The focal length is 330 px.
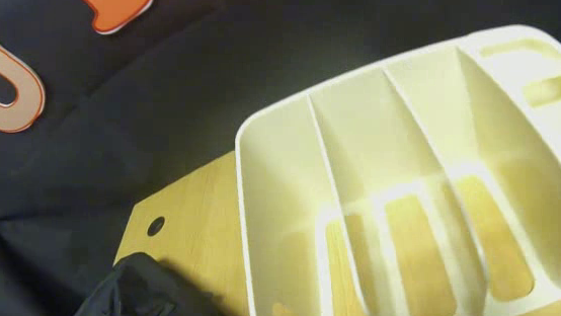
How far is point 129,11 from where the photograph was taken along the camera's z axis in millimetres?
427

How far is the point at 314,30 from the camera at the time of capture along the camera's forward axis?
48.4 centimetres

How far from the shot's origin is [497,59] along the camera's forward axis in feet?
0.76

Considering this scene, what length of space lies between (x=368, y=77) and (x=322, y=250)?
227 mm

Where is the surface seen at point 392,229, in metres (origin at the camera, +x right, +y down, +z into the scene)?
(0.126, 0.086, 0.341)

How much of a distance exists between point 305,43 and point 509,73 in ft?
1.12

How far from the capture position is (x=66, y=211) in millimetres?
812

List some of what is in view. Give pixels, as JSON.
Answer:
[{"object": "bookshelf", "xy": [444, 182]}]

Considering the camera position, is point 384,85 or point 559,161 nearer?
point 559,161

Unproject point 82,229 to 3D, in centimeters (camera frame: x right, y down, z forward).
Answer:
(-62.8, 21.7, 87.3)

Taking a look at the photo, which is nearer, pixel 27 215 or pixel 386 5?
pixel 386 5

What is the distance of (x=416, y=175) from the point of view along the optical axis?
357 millimetres

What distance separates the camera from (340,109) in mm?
310

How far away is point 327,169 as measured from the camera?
32.8 cm

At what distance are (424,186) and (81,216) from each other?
917 millimetres

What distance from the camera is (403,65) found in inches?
10.77

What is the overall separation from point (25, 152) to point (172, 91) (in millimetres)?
439

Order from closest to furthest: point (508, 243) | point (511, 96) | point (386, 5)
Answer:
point (511, 96) → point (508, 243) → point (386, 5)
